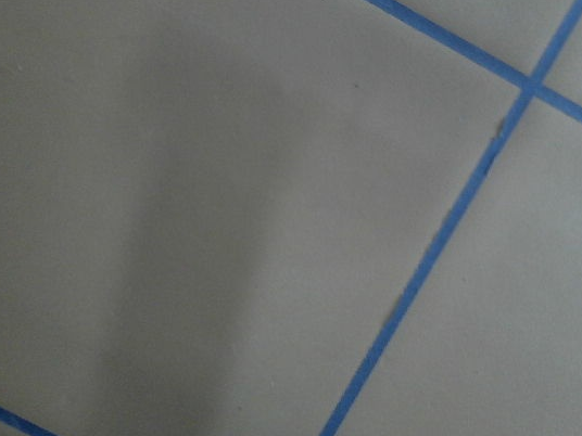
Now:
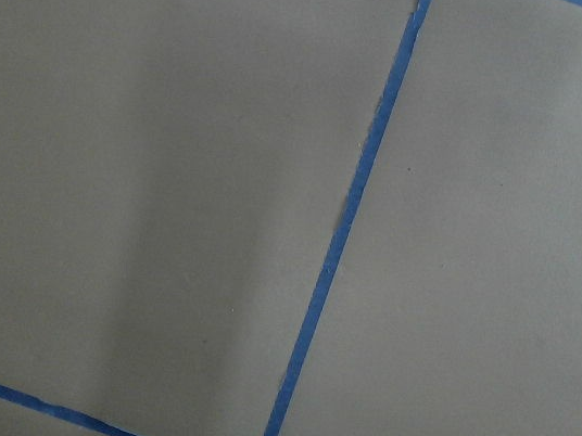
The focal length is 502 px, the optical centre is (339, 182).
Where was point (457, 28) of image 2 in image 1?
[532, 160]
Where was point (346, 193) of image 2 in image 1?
[401, 292]
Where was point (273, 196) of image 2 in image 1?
[331, 283]
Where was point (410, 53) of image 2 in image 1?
[485, 175]
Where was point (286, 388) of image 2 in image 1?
out of view
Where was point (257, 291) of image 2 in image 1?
[299, 368]
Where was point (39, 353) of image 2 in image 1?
[76, 393]
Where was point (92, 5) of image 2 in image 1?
[194, 74]
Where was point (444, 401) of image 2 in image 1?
out of view
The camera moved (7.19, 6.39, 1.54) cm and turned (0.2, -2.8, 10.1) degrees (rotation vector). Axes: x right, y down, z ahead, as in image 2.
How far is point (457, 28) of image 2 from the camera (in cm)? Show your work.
In image 1: (532, 160)
Lens distortion: small
Without the rotation = (532, 160) rotated by (-0.2, 2.8, -10.1) degrees = (554, 125)
Parallax in x = 554 - 457 = 97 px
Pixels from centre = 554 - 339 = 215 px
Depth = (focal length × move right - pixels from centre × move ahead) / parallax = (502 × 7.19 - 215 × 1.54) / 97 = (3609.38 - 331.1) / 97 = 3278.28 / 97 = 33.8 cm
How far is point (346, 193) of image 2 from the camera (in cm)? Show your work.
In image 1: (401, 292)
Lens distortion: small
Without the rotation = (401, 292) rotated by (-0.2, 2.8, -10.1) degrees = (445, 280)
Parallax in x = 445 - 346 = 99 px
Pixels from centre = 445 - 339 = 106 px
Depth = (focal length × move right - pixels from centre × move ahead) / parallax = (502 × 7.19 - 106 × 1.54) / 99 = (3609.38 - 163.24) / 99 = 3446.14 / 99 = 34.8 cm
